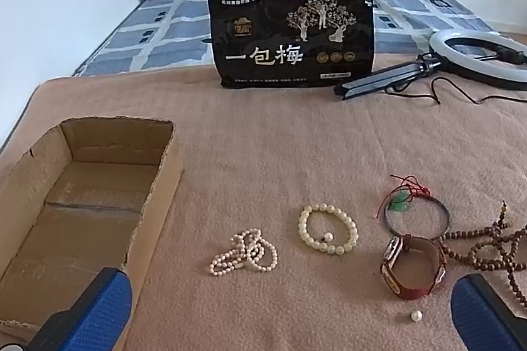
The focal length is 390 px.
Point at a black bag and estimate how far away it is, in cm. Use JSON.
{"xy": [273, 38], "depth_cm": 54.1}
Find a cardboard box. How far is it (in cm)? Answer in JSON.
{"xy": [85, 202], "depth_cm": 38.9}
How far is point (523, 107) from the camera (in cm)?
54.2
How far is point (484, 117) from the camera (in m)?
0.52
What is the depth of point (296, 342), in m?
0.28
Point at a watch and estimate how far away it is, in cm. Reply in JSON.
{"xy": [399, 245], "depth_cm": 32.9}
